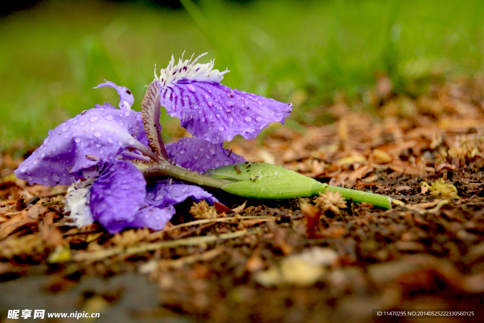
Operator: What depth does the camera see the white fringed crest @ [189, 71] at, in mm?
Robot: Its depth is about 134 mm.
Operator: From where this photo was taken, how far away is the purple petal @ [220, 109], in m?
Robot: Its depth is about 0.131 m.
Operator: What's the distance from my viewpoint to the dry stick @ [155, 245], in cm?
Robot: 10.8 cm, roughly.
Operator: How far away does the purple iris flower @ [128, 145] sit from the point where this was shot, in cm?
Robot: Looks like 12.5 cm.
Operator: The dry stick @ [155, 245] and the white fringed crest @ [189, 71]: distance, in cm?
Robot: Approximately 5.6 cm.
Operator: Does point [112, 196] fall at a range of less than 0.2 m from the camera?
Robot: Yes
